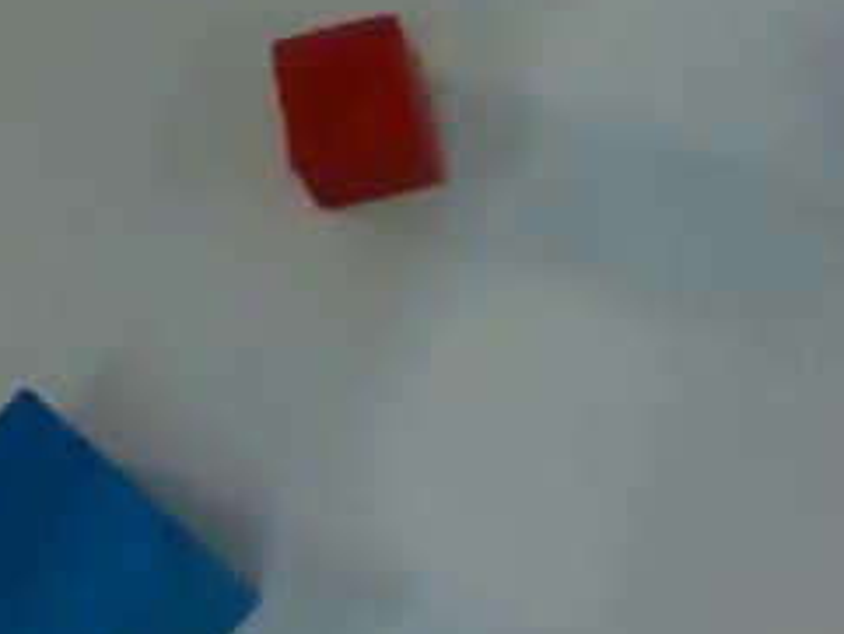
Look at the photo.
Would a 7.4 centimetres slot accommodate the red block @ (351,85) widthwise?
yes

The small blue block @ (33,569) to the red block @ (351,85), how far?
12.1 centimetres

